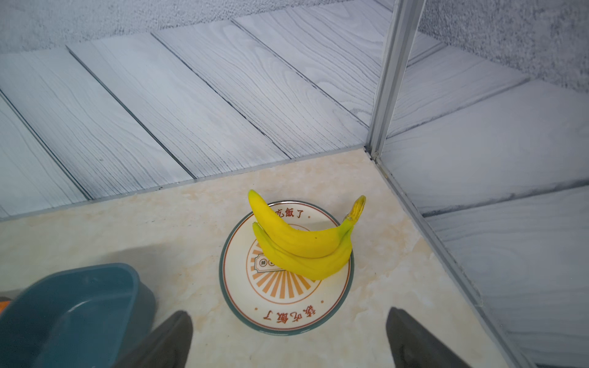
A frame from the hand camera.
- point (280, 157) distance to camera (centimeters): 50
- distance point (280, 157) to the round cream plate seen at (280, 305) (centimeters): 31
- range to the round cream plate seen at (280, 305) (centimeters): 28
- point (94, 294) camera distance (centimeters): 30
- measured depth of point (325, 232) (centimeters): 27
